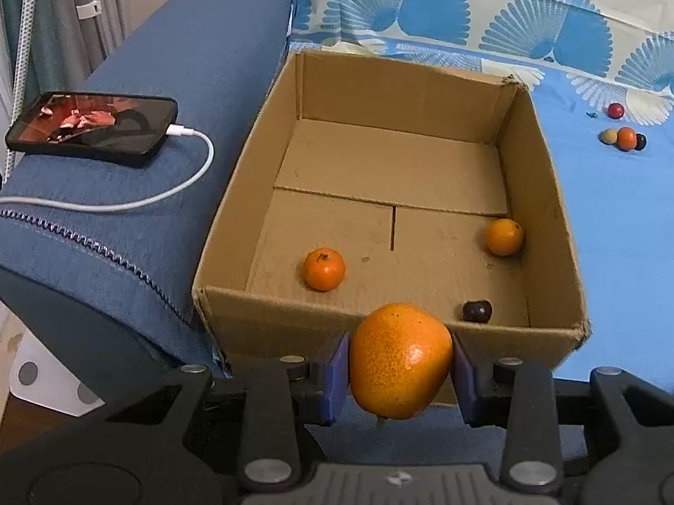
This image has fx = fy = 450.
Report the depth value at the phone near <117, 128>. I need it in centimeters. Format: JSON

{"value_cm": 31.1}

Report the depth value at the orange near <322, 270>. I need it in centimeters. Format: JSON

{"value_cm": 39.5}

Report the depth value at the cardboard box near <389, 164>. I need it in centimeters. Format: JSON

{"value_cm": 54.1}

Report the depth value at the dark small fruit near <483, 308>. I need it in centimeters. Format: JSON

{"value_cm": 39.7}

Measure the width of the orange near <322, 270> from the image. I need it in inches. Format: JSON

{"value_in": 1.5}

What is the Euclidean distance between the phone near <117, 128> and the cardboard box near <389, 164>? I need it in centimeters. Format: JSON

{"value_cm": 31.8}

